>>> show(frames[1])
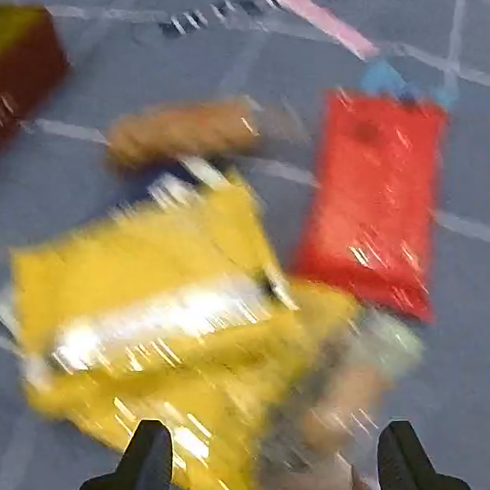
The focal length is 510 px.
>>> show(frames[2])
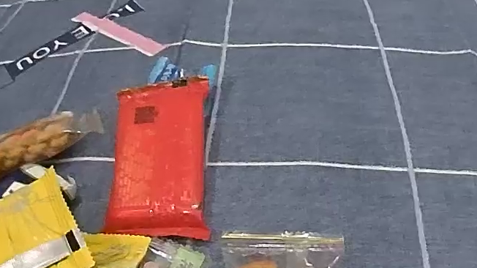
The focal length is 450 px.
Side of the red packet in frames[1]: right.
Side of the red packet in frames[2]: left.
